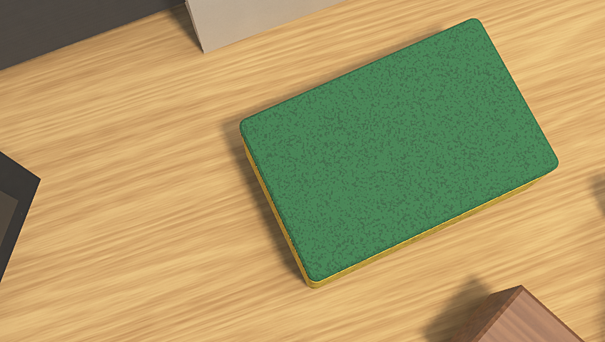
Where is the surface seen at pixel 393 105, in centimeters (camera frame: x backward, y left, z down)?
(-29.2, -3.5, -2.5)

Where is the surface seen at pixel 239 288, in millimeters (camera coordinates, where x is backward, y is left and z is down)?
(-316, 26, 49)

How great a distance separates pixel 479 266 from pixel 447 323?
27mm

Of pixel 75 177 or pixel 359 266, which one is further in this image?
pixel 75 177

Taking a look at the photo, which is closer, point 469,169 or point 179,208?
point 469,169

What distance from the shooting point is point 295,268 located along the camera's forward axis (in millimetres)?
318

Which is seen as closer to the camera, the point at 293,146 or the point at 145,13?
the point at 293,146

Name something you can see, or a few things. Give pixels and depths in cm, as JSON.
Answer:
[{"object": "sponge", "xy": [395, 151], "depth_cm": 28.8}]

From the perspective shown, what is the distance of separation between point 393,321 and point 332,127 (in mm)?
86

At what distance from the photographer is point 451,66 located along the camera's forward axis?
29.6 centimetres

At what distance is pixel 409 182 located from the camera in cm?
28.5

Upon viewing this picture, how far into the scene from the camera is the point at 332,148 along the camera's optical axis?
28.8 centimetres

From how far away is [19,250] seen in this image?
0.319 metres

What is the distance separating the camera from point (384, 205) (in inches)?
11.15

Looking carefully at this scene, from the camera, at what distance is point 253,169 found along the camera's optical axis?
0.324 meters

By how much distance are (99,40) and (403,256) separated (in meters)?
0.163

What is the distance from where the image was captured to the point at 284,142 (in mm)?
289
